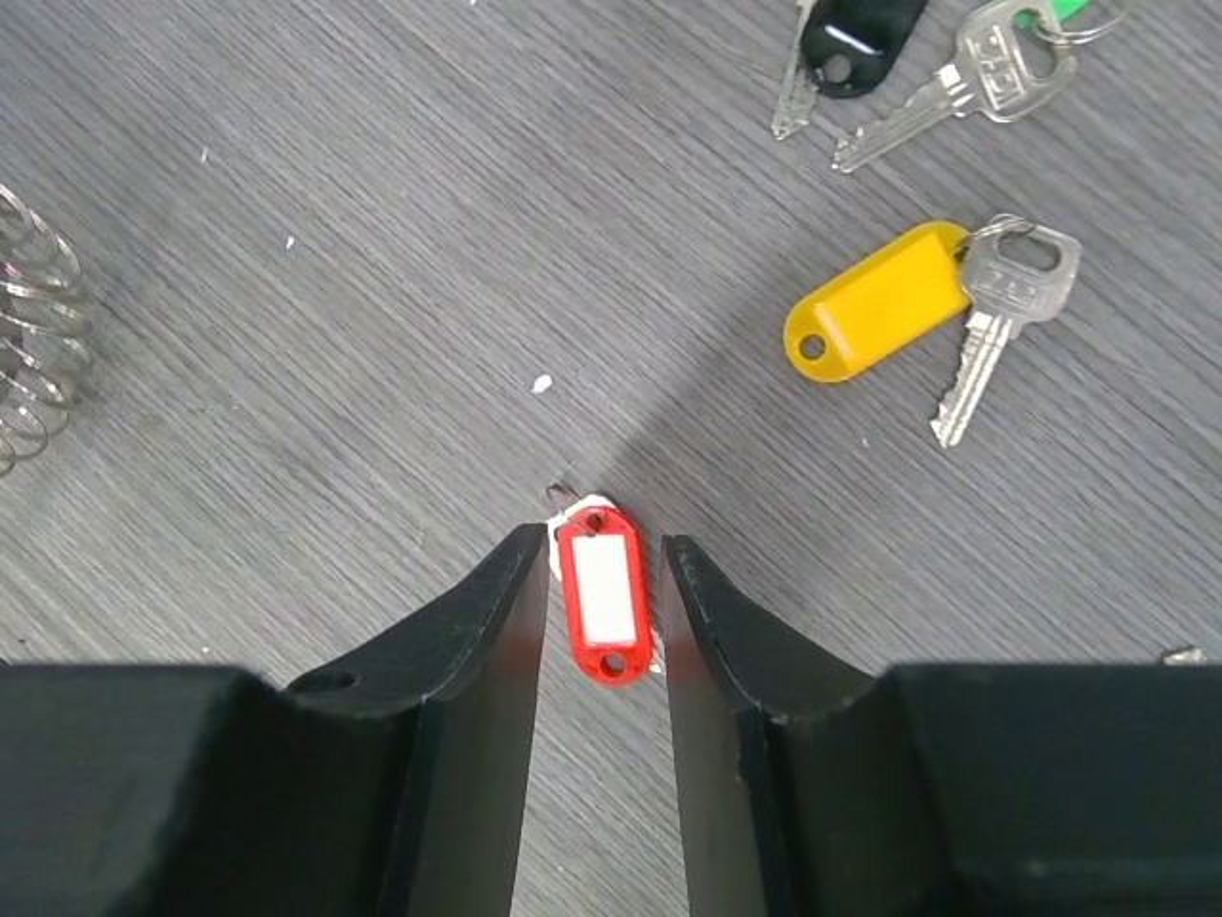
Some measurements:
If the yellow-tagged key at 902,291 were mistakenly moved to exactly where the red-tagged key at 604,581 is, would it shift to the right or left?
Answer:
left
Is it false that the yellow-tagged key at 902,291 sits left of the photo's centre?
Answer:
yes
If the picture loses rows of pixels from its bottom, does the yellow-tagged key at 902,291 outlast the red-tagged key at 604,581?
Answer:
yes
